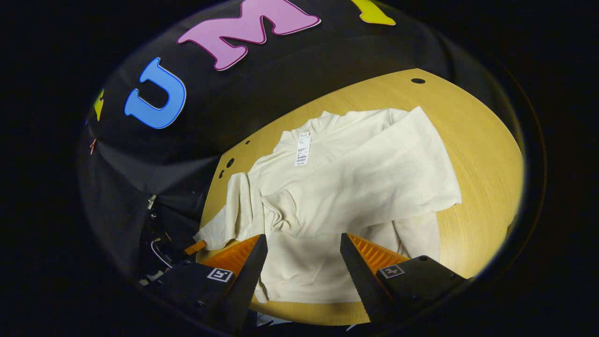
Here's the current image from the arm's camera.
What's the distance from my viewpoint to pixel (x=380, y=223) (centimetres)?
17.7
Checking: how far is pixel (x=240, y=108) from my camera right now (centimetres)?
50.4
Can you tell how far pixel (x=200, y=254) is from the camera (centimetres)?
38.2
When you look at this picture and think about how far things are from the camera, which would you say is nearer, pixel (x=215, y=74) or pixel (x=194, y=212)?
pixel (x=215, y=74)
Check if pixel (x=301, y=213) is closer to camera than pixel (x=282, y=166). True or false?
True
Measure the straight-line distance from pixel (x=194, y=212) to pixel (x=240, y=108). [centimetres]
71.6
